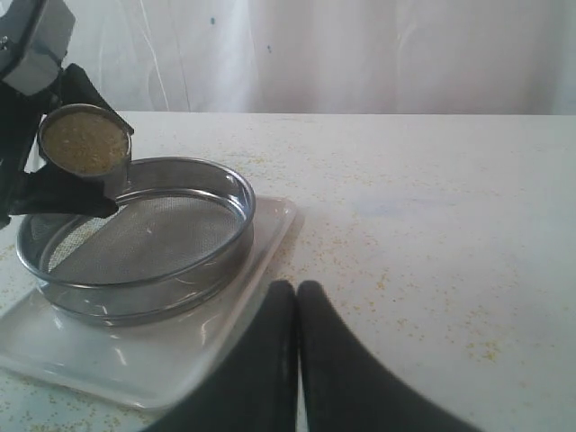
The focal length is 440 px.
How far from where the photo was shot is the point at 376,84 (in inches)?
29.77

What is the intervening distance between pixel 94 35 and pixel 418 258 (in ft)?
2.573

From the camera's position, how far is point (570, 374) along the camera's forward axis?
0.954ft

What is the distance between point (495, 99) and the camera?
71.9 centimetres

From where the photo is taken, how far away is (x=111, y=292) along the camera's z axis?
1.066ft

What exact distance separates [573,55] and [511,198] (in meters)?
0.331

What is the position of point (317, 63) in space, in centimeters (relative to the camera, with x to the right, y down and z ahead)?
(5.2, -23.1, 76.6)

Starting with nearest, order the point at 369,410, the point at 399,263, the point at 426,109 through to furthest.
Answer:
the point at 369,410 < the point at 399,263 < the point at 426,109

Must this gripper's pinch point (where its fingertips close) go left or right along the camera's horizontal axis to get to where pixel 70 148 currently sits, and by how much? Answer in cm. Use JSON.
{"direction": "left", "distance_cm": 14.8}

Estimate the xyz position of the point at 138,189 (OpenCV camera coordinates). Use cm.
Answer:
(-16.6, -0.9, 49.5)

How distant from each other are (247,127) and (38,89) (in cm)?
44.7

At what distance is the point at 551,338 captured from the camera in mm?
316

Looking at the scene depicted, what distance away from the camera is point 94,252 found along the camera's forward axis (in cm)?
43.8

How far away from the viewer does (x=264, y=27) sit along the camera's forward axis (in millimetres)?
763

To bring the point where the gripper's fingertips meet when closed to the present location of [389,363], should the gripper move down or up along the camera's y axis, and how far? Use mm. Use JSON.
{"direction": "down", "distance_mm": 81}

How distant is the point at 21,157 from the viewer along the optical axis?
29.0 centimetres

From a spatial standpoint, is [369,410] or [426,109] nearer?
[369,410]

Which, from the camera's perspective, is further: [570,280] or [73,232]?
[73,232]

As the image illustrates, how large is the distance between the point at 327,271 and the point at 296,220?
0.288ft

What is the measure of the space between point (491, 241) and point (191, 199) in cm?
31.2

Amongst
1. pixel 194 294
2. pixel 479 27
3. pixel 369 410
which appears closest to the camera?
pixel 369 410

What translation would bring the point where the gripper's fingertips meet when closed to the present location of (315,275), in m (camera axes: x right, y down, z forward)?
(0.024, 0.036, 0.274)

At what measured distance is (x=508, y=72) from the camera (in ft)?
2.274

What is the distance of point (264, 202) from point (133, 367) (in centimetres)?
23.3

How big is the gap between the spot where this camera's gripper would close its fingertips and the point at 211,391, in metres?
0.052

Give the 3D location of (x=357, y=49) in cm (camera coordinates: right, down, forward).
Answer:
(11.7, -24.4, 73.6)

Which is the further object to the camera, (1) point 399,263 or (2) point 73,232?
(2) point 73,232
